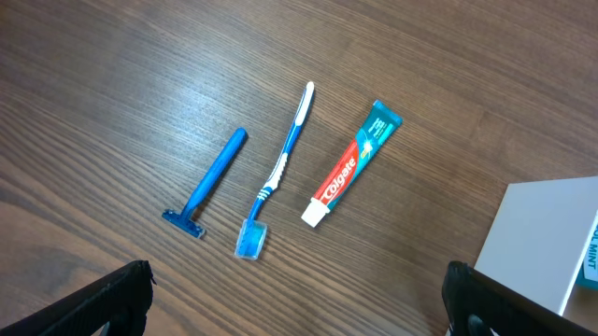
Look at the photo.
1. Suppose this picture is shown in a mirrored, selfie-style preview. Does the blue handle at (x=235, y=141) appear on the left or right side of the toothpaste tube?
Right
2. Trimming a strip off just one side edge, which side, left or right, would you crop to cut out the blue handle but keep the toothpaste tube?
Left
